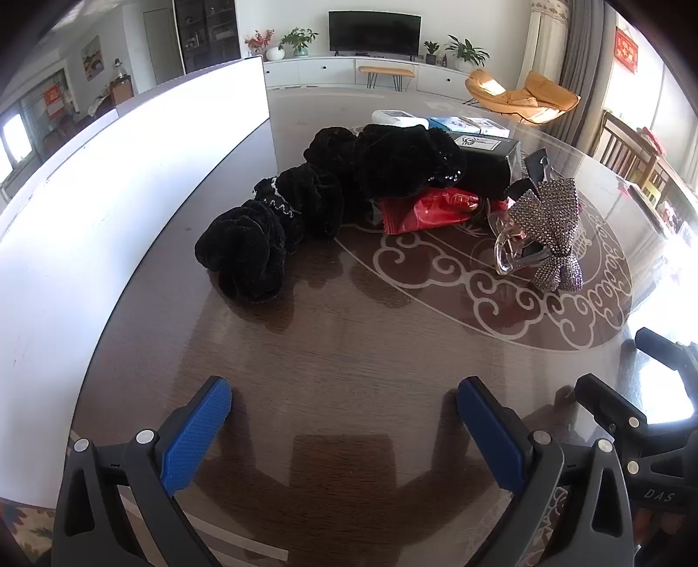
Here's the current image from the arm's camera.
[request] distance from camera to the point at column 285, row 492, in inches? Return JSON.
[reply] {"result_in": 4}
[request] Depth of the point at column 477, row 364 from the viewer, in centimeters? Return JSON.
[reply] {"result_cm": 13}
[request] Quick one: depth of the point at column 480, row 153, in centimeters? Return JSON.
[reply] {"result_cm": 14}
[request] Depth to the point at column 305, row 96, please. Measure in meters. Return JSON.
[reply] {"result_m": 0.40}
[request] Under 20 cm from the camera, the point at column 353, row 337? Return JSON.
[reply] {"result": true}
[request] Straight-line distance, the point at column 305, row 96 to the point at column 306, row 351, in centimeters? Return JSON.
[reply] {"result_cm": 50}
